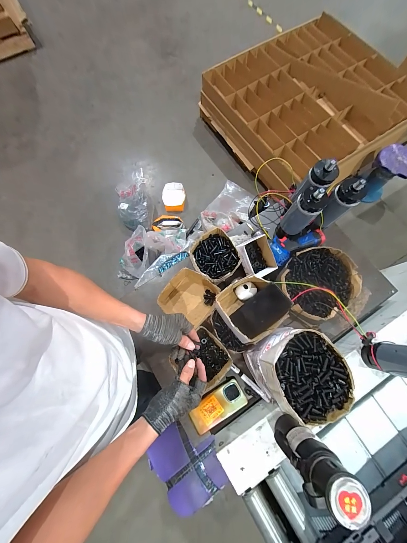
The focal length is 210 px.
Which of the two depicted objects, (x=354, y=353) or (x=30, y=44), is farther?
(x=30, y=44)

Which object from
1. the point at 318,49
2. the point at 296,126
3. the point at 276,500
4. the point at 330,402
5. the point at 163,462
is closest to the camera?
the point at 330,402

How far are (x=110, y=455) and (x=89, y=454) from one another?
5.0 centimetres

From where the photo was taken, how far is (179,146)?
1.57 meters

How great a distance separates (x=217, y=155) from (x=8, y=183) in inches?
60.16

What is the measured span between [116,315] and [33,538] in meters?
0.31

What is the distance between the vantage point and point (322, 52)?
4.983 feet

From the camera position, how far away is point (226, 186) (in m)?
1.30

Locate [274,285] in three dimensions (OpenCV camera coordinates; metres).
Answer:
(0.180, 0.034, 0.535)

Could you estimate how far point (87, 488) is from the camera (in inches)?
12.53

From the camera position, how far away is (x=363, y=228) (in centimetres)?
145.7

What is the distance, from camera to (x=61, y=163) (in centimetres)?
155.2

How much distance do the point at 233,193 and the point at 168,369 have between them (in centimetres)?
108.3

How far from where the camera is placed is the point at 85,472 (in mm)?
334

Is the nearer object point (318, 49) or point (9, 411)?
point (9, 411)

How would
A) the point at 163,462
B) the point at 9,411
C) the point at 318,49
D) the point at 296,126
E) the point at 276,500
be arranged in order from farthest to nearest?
1. the point at 318,49
2. the point at 296,126
3. the point at 163,462
4. the point at 276,500
5. the point at 9,411

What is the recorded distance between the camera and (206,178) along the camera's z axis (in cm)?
159.5

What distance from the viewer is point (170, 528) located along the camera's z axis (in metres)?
1.10

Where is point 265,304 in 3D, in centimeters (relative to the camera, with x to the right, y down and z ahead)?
(16.0, 8.6, 55.0)

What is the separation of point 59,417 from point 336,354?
47.3 cm

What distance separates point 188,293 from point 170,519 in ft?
4.31

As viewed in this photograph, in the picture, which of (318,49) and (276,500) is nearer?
(276,500)

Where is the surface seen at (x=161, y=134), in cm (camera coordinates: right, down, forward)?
(-30.7, -99.7, 154.2)
